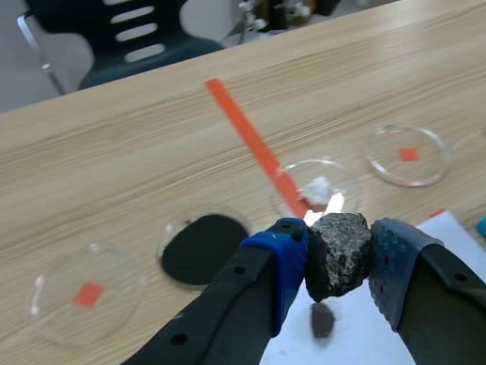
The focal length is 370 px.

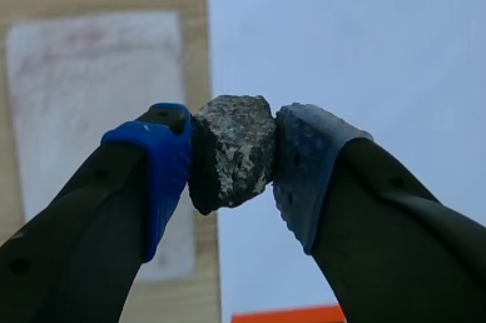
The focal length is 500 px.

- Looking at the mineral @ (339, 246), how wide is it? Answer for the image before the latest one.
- 0.024m
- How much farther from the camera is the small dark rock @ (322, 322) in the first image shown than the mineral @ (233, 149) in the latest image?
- 0.147m
